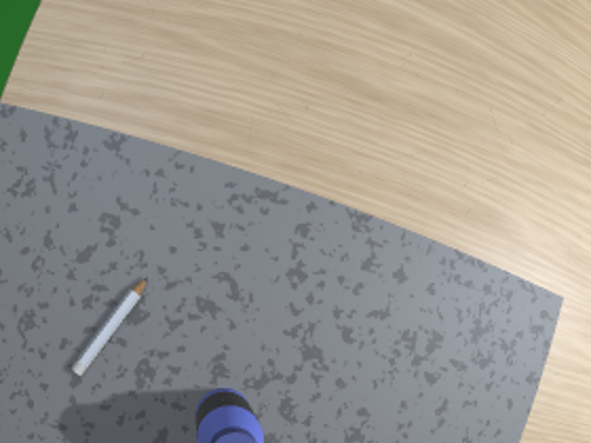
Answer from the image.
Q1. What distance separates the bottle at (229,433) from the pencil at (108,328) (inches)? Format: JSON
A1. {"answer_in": 5.2}

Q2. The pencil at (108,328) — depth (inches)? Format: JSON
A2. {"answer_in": 13.9}

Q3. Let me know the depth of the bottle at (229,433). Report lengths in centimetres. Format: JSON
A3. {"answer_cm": 27.5}

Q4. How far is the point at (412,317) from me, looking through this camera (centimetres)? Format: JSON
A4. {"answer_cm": 41.0}

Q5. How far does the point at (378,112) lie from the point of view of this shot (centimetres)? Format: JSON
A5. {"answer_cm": 42.5}

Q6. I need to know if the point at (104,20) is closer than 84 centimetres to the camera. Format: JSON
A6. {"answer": true}

